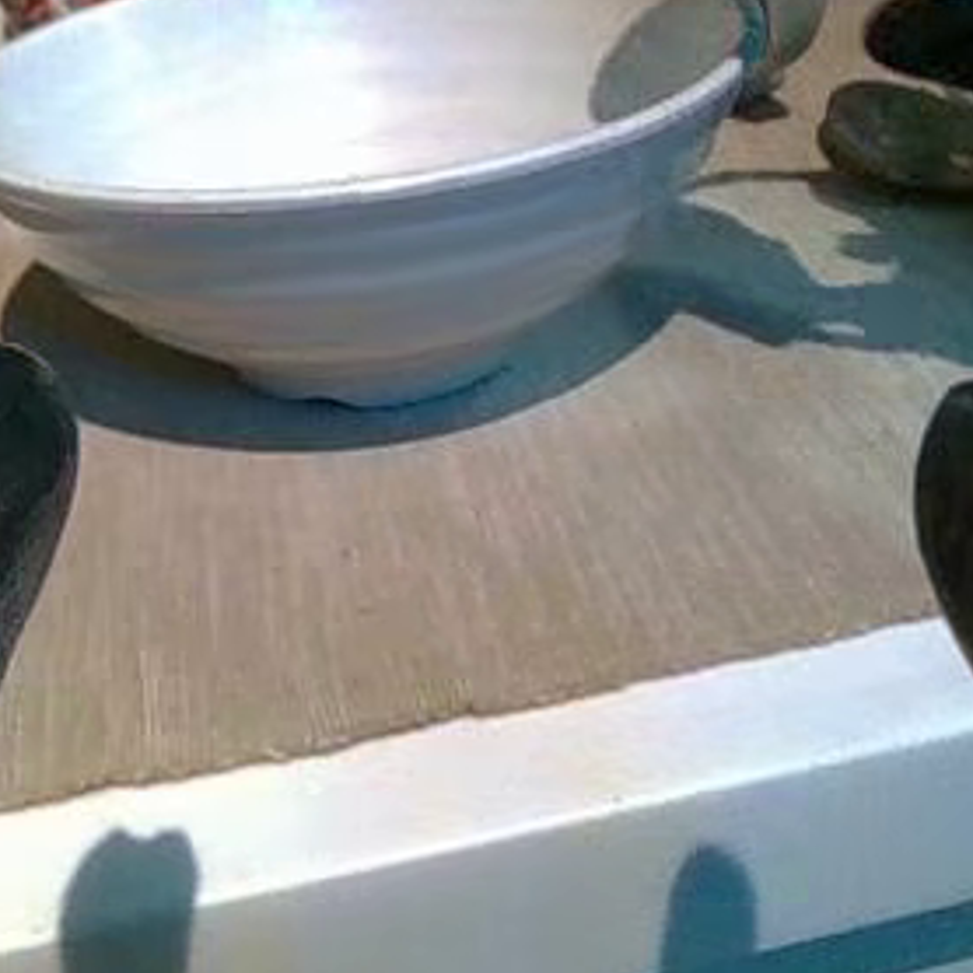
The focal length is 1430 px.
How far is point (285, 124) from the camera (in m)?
0.348
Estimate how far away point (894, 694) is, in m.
0.194
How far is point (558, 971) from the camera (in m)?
0.193
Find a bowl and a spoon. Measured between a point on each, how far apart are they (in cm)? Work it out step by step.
Bowl: pixel (285, 148), depth ≈ 34.6 cm
Spoon: pixel (887, 131), depth ≈ 35.8 cm
Offset in the image plane ≈ 15.0 cm
Depth offset = 35.8 − 34.6 = 1.2 cm
Distance = √(offset in the image plane² + depth offset²) = √(15.0² + 1.2²) = 15.0 cm
